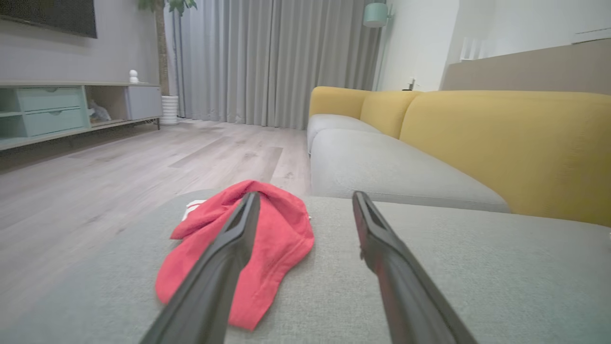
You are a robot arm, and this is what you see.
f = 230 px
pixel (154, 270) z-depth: 26.5 cm
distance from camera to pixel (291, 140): 287.3 cm
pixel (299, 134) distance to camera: 329.0 cm
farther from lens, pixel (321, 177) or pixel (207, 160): pixel (207, 160)
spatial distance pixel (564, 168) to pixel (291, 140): 248.2 cm
